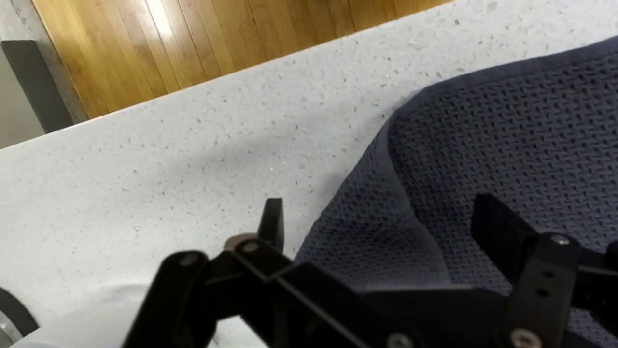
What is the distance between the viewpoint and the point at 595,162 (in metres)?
0.181

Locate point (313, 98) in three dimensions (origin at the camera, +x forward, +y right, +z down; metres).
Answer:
(0.215, 0.000, -0.044)

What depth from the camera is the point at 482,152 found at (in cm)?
19.4

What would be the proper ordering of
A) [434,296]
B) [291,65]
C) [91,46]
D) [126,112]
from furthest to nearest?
[91,46], [126,112], [291,65], [434,296]

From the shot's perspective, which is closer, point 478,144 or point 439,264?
point 478,144

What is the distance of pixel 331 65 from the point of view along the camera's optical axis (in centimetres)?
20.5

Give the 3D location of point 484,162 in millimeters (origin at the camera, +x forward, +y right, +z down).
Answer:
(195, 95, -4)

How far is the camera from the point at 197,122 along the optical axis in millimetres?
246

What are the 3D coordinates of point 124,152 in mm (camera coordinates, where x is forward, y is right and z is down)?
(276, -147, -14)

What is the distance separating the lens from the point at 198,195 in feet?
0.884

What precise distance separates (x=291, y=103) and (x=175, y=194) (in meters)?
0.125

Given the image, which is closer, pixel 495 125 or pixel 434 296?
pixel 434 296

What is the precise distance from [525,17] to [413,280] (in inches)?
6.17

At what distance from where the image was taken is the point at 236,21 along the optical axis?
1.120 metres

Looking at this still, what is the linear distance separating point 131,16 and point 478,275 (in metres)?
1.383

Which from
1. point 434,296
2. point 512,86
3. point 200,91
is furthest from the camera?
point 200,91

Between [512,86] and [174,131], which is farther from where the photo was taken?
[174,131]

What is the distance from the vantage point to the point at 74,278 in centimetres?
35.5

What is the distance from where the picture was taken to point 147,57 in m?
1.262

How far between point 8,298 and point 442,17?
51.3 centimetres

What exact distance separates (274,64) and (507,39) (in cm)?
12.6

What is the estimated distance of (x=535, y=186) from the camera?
19.3cm

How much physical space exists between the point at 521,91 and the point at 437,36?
0.051m
